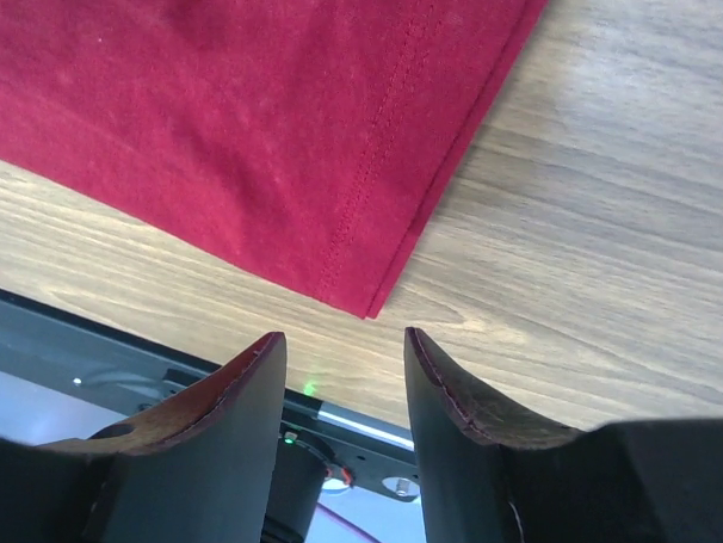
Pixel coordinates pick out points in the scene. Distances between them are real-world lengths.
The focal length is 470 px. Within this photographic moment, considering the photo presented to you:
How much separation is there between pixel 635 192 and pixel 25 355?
16.86 inches

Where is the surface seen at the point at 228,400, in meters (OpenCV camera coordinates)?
(-0.026, 0.025, 0.090)

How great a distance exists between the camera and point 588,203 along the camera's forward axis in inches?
5.98

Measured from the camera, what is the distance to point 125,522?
5.6 cm

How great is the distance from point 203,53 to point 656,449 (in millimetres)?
161

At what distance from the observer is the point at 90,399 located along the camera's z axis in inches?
15.71

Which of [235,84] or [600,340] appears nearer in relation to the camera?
[235,84]

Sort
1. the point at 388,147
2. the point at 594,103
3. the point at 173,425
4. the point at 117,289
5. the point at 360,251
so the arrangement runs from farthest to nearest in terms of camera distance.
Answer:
1. the point at 117,289
2. the point at 360,251
3. the point at 388,147
4. the point at 594,103
5. the point at 173,425

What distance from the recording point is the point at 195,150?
0.578 ft

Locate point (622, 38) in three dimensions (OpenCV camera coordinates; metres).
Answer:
(0.065, -0.058, 0.118)

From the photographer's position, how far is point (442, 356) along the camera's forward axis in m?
0.116

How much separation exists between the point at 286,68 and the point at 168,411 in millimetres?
108

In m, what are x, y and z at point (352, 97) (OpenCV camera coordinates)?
(-0.003, -0.054, 0.147)

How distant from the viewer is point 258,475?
0.111 meters

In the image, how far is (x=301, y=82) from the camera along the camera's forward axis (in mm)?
148

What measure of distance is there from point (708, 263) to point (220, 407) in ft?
0.525

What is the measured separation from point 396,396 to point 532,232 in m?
0.140

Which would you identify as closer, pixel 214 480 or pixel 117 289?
pixel 214 480

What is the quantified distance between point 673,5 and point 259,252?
0.156 metres

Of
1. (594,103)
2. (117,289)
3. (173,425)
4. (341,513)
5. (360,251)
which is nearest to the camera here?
(173,425)

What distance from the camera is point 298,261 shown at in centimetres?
19.8

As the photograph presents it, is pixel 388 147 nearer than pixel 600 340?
Yes

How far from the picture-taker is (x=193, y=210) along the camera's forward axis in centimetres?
19.7
